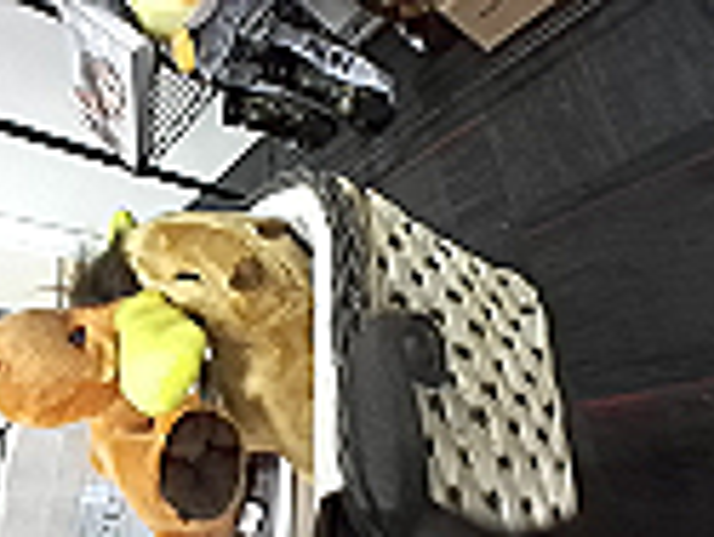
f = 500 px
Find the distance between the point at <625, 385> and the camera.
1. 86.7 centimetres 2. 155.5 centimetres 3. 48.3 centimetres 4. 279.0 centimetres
1.
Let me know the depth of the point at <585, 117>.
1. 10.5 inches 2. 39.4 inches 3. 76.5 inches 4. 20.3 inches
2.
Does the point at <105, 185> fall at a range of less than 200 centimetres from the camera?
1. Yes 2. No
1.
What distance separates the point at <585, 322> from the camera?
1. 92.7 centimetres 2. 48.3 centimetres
1.
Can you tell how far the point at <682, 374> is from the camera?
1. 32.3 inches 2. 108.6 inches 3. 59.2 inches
1.
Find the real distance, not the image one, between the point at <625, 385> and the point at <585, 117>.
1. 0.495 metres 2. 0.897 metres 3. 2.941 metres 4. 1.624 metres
1.
